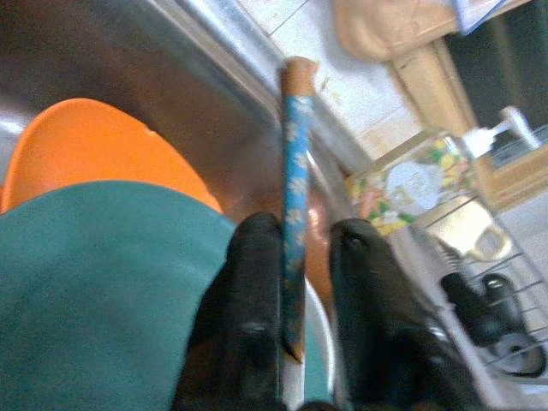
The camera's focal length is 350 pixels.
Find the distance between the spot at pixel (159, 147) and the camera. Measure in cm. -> 31.0
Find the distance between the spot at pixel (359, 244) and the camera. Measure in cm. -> 8.2
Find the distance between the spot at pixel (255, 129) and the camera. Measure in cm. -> 32.2
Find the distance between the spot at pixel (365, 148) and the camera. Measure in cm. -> 48.3
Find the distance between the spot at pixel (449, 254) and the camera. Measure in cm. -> 49.3
